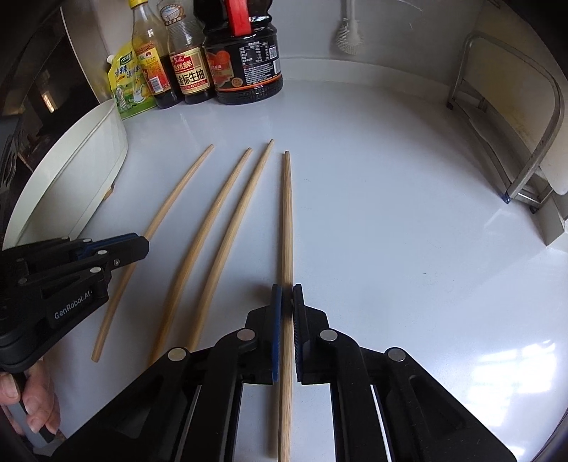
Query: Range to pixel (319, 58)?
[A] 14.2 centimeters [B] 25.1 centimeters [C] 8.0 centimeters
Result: [B]
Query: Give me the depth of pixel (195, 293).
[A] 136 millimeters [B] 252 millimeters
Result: [A]
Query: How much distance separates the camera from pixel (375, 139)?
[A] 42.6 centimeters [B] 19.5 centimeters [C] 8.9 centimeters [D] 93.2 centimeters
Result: [B]
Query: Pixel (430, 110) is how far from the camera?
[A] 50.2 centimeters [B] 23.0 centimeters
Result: [B]
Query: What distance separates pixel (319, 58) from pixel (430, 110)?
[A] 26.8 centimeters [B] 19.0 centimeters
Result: [B]
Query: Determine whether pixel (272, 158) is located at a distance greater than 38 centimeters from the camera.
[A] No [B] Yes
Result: [A]
